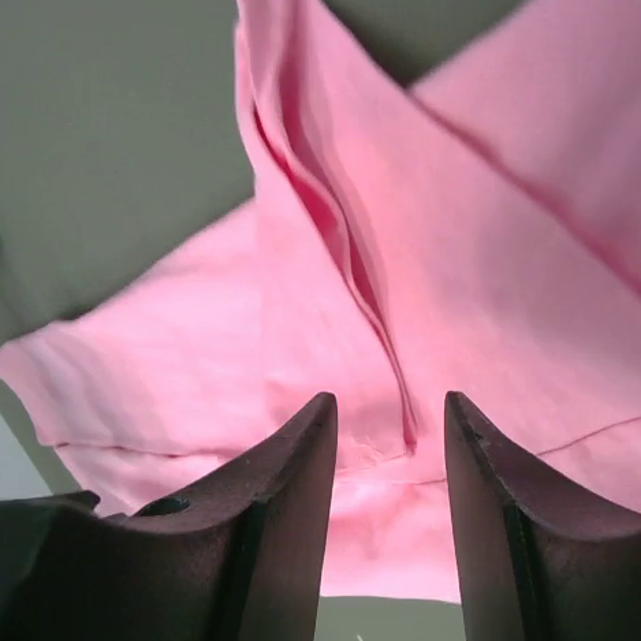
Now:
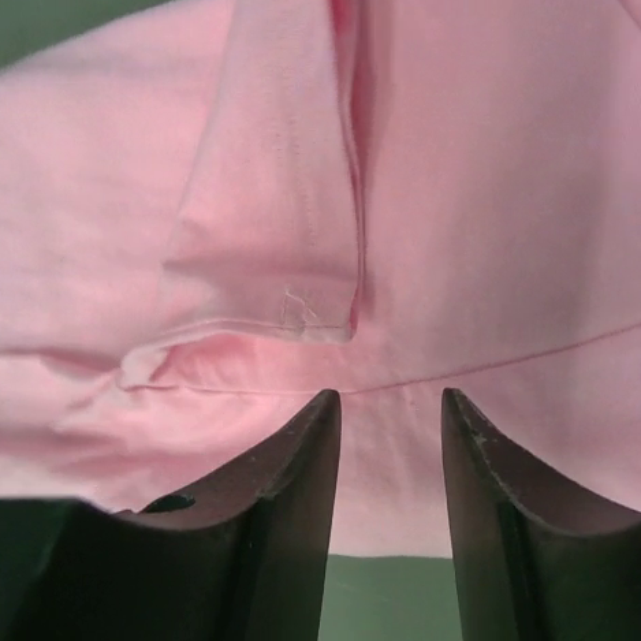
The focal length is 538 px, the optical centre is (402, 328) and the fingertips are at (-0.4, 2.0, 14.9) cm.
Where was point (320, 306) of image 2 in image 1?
[382, 446]
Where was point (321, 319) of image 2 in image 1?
[386, 454]
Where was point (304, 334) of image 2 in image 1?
[373, 468]
